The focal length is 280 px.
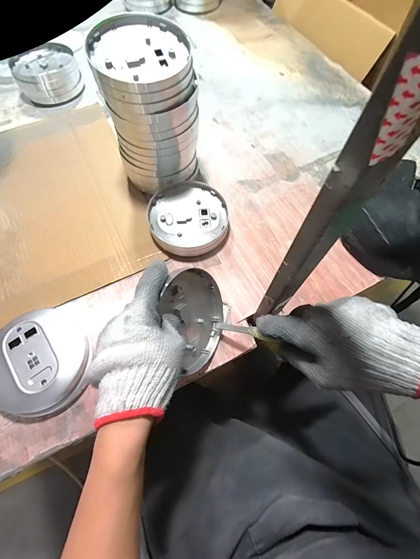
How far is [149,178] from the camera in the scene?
49.5cm

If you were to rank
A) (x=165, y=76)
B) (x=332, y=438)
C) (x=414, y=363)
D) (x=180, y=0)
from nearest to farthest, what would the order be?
1. (x=414, y=363)
2. (x=165, y=76)
3. (x=332, y=438)
4. (x=180, y=0)

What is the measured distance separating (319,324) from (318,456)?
0.969ft

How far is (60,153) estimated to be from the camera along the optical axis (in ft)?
1.824

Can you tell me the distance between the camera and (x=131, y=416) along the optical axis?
23.6 centimetres

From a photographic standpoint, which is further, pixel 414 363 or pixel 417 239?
pixel 417 239

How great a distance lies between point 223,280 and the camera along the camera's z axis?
0.451 meters

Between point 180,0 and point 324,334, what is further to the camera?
point 180,0

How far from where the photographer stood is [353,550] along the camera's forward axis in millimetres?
325

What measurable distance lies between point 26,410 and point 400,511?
1.667ft

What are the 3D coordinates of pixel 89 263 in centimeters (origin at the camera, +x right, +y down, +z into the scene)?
(-19.9, -2.7, 45.8)

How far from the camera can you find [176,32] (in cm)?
38.4

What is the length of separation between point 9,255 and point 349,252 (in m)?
0.573

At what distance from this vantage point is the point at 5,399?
34.2 centimetres

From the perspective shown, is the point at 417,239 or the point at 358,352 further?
the point at 417,239

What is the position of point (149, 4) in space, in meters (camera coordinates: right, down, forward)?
(-0.170, -0.773, 0.775)

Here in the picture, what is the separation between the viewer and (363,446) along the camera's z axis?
0.436 metres

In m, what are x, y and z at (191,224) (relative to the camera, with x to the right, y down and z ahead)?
(-0.032, -0.095, 0.475)

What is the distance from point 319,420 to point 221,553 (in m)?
0.246

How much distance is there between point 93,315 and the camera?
0.416 metres

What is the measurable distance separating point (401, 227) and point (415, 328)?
0.723ft

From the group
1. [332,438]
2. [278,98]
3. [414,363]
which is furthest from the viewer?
[278,98]

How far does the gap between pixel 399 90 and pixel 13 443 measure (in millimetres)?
495
